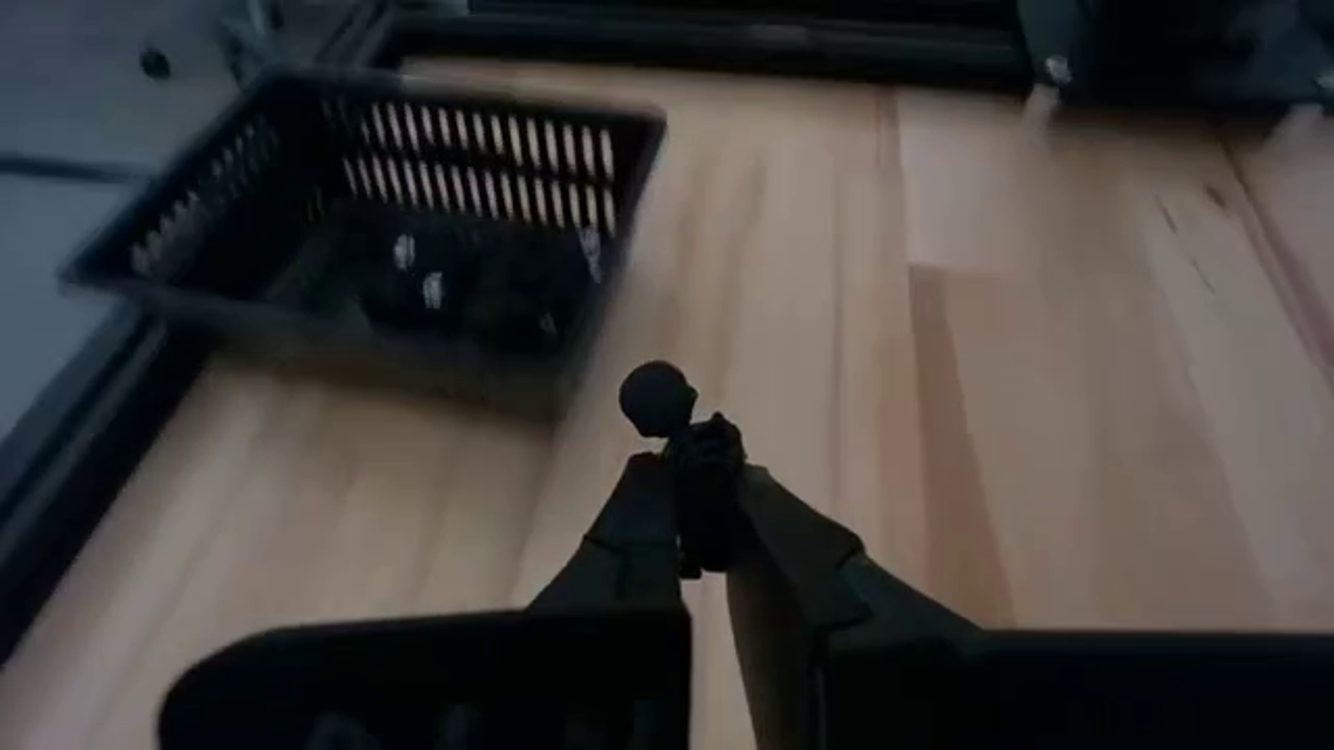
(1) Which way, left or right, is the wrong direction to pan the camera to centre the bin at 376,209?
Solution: right
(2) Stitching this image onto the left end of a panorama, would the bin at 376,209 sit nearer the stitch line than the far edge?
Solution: no
